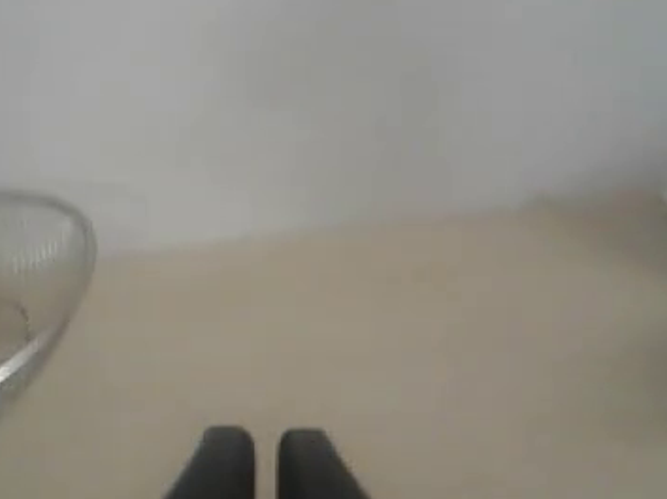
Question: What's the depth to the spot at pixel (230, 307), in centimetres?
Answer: 60.5

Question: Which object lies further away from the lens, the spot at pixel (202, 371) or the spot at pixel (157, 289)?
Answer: spot at pixel (157, 289)

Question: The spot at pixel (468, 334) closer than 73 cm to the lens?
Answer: Yes.

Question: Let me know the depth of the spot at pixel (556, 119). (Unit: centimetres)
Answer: 71.4

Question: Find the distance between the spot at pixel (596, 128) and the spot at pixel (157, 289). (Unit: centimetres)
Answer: 35.5

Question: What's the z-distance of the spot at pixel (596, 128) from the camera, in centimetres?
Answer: 72.7

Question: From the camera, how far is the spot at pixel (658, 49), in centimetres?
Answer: 70.3

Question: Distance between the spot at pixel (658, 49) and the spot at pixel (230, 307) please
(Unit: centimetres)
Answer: 36.8

